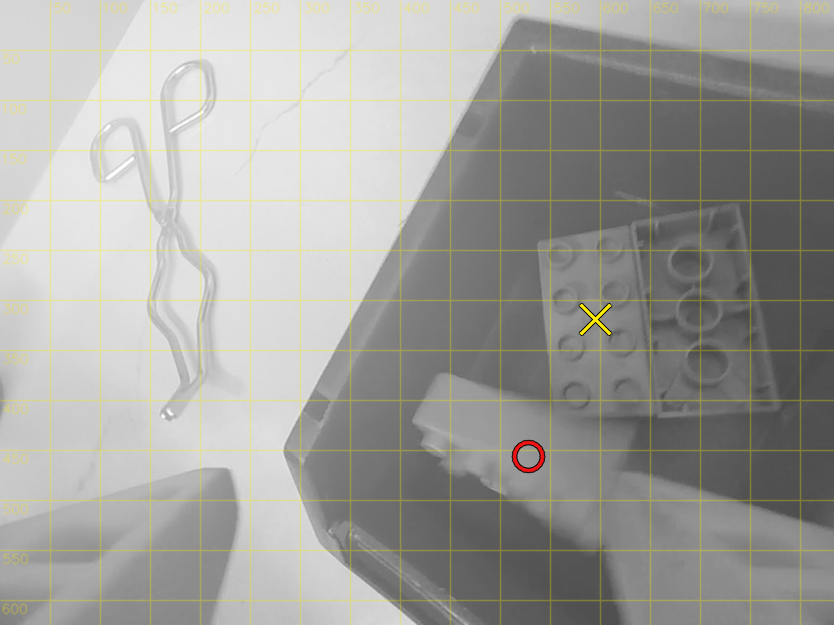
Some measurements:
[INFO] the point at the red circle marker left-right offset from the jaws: right: 1.3 inches
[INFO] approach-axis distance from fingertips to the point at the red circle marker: 1.9 inches
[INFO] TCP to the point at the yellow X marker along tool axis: 3.3 inches
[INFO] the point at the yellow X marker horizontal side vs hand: right
